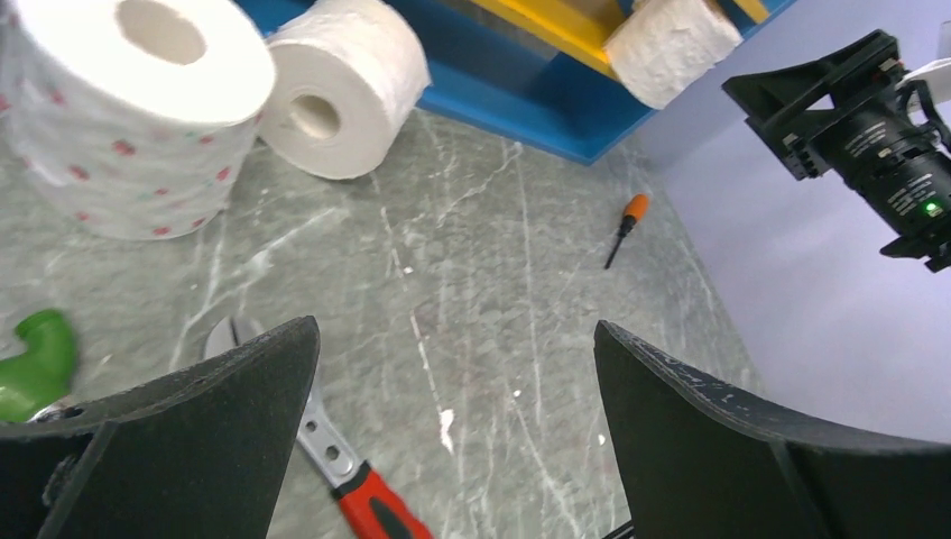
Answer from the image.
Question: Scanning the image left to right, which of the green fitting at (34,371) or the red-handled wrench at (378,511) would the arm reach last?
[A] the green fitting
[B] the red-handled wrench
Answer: [B] the red-handled wrench

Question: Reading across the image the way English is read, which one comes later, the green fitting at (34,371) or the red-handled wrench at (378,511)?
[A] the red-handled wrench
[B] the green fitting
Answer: [A] the red-handled wrench

